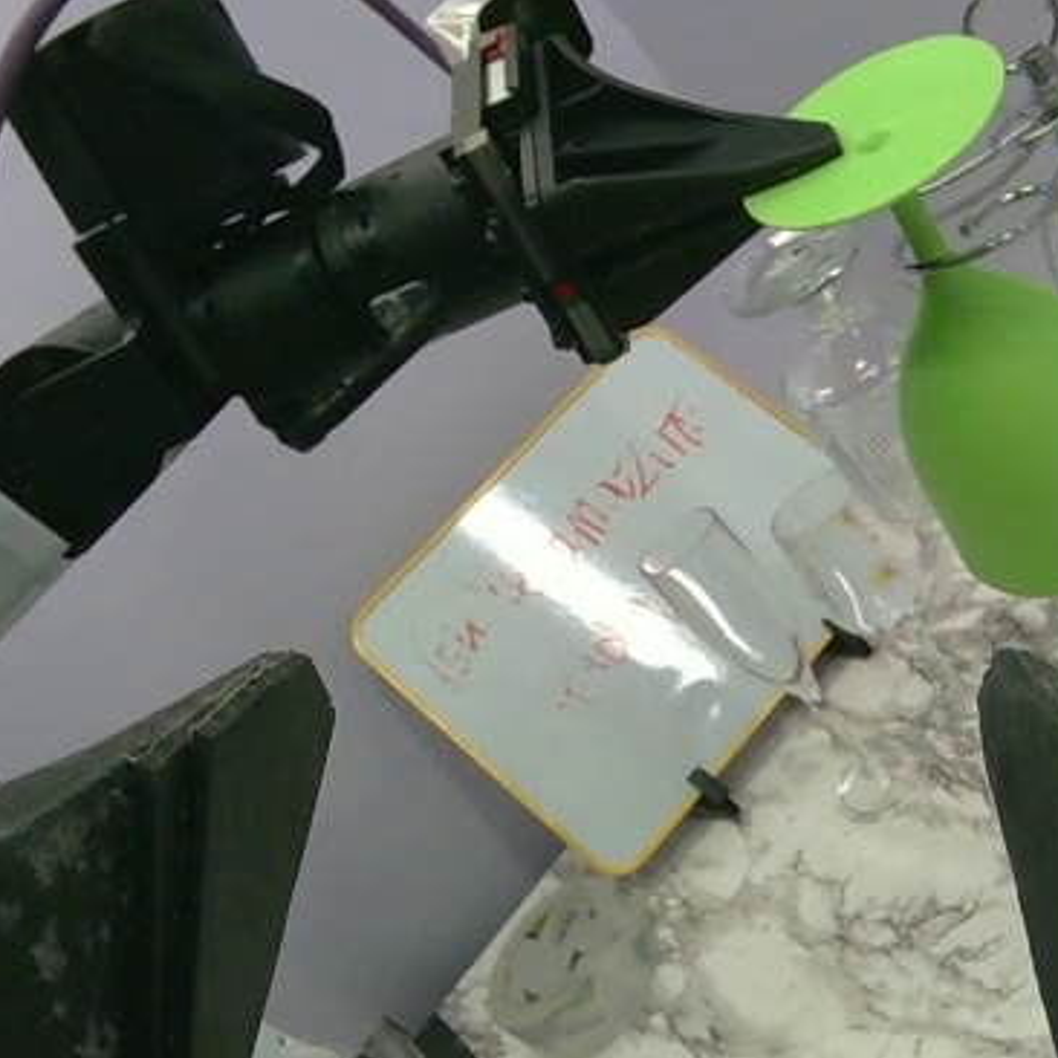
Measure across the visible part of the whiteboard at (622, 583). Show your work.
Actual span ≈ 27.4 cm
Endpoints: (499, 471), (764, 712)
Apparent span = sqrt((764 - 499)^2 + (712 - 471)^2) = 358 px
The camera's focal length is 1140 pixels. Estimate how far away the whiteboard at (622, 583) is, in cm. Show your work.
Distance from the camera = focal length * actual span / apparent span = 1140 * 27.4 / 358 = 87.3 cm
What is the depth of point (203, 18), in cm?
32.8
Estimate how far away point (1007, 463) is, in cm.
34.4
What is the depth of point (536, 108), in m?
0.340
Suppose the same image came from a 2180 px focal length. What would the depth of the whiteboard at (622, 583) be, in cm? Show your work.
Distance from the camera = focal length * actual span / apparent span = 2180 * 27.4 / 358 = 166.8 cm
